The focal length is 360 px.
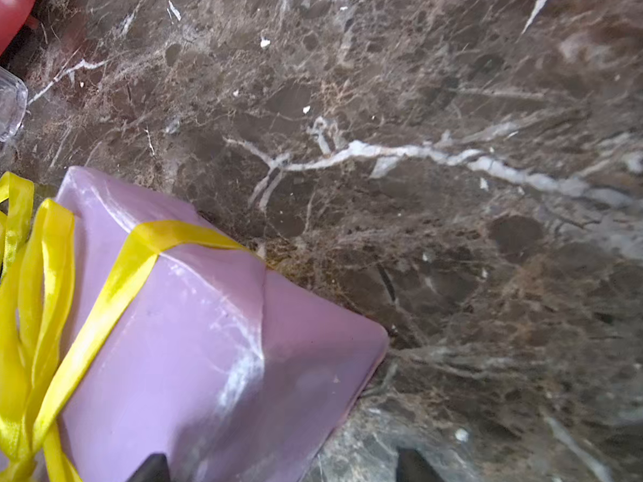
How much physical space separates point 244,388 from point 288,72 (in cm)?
17.1

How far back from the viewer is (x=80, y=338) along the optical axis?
11.3cm

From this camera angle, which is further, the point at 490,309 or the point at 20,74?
the point at 20,74

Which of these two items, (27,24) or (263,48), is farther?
(27,24)

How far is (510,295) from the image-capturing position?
13.8 centimetres

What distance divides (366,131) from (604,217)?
0.10 metres

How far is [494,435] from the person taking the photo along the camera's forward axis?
0.13 m

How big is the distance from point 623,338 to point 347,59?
0.15 m

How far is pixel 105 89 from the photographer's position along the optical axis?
293 mm

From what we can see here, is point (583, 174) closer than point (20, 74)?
Yes

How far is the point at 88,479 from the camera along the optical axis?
0.336 ft

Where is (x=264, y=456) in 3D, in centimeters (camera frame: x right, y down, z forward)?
(-1.7, 6.0, 10.3)

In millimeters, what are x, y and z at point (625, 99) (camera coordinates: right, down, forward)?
(101, -44, 137)

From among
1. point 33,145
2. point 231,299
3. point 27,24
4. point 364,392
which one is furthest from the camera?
point 27,24

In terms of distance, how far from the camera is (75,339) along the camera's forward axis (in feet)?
0.38

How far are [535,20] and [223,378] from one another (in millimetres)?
169

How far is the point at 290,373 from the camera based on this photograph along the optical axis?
9.3 cm

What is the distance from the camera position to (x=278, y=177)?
0.638 ft

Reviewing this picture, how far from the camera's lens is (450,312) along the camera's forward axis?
0.476 ft

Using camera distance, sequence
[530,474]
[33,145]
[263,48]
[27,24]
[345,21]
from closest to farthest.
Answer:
[530,474] → [345,21] → [263,48] → [33,145] → [27,24]

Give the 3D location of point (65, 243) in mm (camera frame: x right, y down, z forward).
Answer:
(-97, 1, 127)

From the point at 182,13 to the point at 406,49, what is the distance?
0.18 m

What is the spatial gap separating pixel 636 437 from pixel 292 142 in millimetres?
170
